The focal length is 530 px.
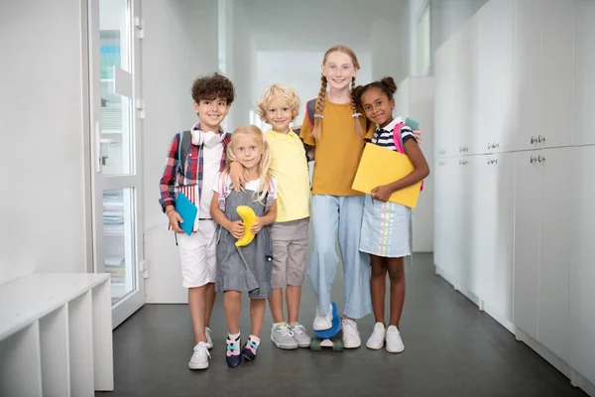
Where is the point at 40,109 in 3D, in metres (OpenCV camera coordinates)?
(-0.99, -0.34, 2.03)

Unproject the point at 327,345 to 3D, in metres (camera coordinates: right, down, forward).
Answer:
(0.14, 0.66, 2.36)

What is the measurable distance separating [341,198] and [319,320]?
0.56 meters

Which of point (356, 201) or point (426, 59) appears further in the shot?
point (426, 59)

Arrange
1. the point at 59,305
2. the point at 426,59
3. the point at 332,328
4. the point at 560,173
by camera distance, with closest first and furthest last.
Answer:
the point at 59,305 < the point at 560,173 < the point at 332,328 < the point at 426,59

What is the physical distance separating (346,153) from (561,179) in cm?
86

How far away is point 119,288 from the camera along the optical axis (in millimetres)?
2902

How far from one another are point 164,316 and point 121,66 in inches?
55.1

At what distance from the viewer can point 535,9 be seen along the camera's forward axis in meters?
2.24

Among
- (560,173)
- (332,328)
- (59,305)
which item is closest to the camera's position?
(59,305)

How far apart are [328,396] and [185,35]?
307 centimetres

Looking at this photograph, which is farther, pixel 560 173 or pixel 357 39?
pixel 357 39

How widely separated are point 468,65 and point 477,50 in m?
0.17

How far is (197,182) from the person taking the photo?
7.27 feet

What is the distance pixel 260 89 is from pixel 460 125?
377 centimetres

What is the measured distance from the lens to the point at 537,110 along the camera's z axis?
7.25 ft

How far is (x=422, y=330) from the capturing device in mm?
2645

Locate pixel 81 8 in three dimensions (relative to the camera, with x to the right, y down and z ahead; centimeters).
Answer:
(-95, -83, 231)

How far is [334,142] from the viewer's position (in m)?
2.34

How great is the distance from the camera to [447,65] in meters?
3.66

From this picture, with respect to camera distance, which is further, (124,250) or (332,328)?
(124,250)

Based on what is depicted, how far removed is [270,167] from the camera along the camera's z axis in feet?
7.47

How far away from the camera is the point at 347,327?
2.41 metres
